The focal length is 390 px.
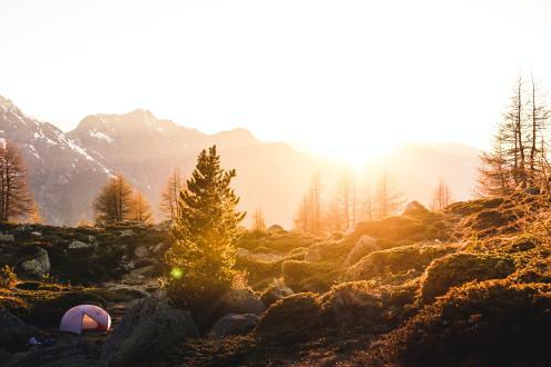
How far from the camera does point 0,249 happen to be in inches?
1666

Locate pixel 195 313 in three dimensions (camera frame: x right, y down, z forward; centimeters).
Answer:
(-420, 681, 2028)

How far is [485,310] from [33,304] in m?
26.8

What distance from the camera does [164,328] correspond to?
15506mm

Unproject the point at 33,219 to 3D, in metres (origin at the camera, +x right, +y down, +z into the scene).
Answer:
(-42.28, 6.40, 68.43)

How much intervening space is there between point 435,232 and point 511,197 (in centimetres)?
1949

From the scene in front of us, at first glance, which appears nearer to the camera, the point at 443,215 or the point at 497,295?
the point at 497,295

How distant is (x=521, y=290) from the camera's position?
9757mm

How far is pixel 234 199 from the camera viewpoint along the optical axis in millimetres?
23494

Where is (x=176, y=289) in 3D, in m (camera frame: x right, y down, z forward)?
(-5.38, 5.79, 21.07)

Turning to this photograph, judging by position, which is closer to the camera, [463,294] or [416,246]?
[463,294]

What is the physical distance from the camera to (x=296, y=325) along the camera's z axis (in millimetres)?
15199

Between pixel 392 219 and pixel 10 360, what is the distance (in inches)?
1142

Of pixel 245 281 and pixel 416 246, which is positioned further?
pixel 245 281

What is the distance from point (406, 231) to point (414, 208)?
11.4 meters

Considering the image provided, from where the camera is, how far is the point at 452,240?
2773 cm

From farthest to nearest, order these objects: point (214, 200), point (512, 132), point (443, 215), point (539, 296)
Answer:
point (512, 132), point (443, 215), point (214, 200), point (539, 296)

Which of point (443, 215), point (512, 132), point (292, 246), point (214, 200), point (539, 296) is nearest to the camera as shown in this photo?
point (539, 296)

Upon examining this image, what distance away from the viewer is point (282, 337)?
14435mm

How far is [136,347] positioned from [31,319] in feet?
43.9

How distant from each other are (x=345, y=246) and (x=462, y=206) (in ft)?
46.9

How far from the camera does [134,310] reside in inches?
693

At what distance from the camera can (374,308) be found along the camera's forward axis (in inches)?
577
